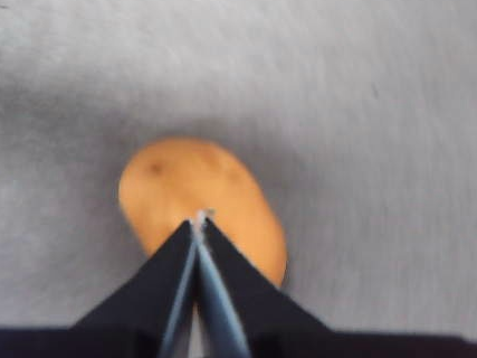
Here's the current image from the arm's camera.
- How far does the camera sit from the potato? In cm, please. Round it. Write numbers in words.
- Twenty-two centimetres
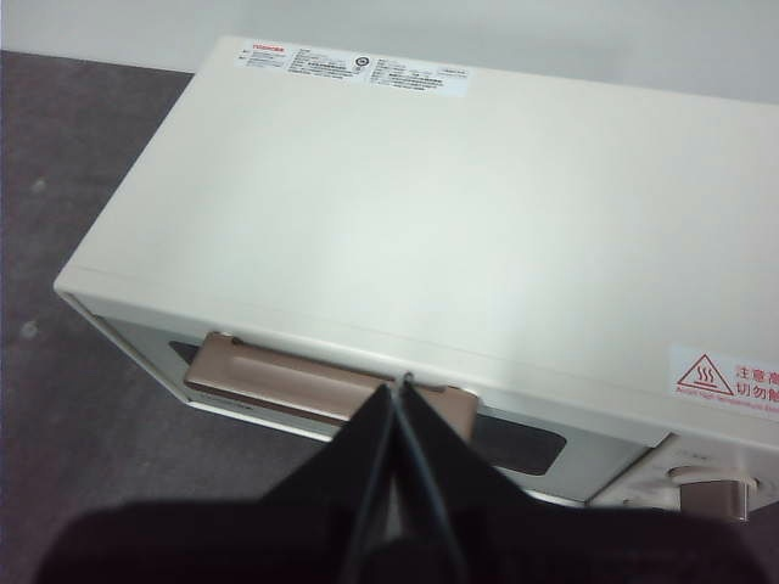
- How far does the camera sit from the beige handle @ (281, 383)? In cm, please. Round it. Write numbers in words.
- Twenty-five centimetres
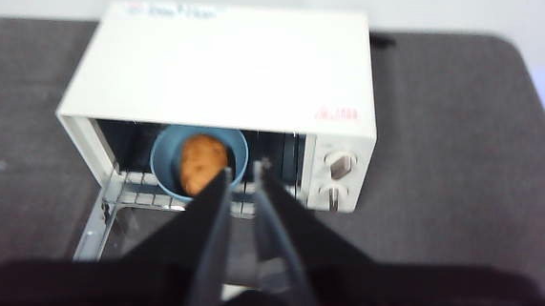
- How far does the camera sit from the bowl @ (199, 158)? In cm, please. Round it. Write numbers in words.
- Fifty-one centimetres
